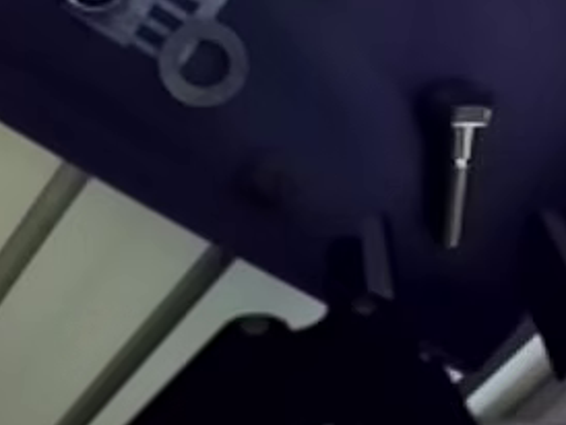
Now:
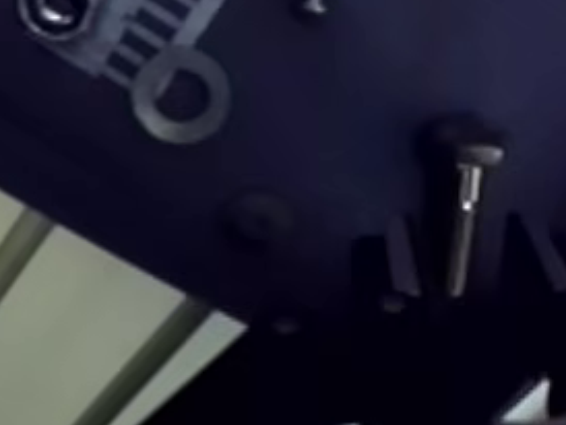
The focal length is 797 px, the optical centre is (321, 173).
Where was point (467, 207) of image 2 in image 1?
[461, 164]
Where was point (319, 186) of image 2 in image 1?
[326, 146]
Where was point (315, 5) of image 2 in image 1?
out of view
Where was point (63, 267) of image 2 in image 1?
[91, 224]
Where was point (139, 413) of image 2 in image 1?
[158, 365]
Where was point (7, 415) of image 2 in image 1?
[34, 369]
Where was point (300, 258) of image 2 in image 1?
[310, 213]
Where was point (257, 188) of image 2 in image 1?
[270, 148]
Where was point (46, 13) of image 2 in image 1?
out of view
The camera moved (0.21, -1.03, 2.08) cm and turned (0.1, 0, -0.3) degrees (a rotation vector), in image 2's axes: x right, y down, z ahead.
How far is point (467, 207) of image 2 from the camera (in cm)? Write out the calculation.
In image 1: (461, 164)
Lens distortion: small
Without the rotation = (461, 164) rotated by (-0.1, 0, 0.3) degrees = (461, 166)
Shift in y = 166 − 207 = -41 px
Pixels from centre = 166 − 173 = -7 px
Depth = (focal length × move down − pixels from centre × move ahead) / shift = (797 × (-1.03) − (-7) × 2.08) / (-41) = (-820.91 − (-14.56)) / (-41) = -806.35 / (-41) = 19.7 cm
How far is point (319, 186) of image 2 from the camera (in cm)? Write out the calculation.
In image 1: (326, 146)
Lens distortion: small
Without the rotation = (326, 146) rotated by (-0.1, 0, 0.3) degrees = (326, 147)
Shift in y = 147 − 186 = -39 px
Pixels from centre = 147 − 173 = -26 px
Depth = (focal length × move down − pixels from centre × move ahead) / shift = (797 × (-1.03) − (-26) × 2.08) / (-39) = (-820.91 − (-54.08)) / (-39) = -766.83 / (-39) = 19.7 cm
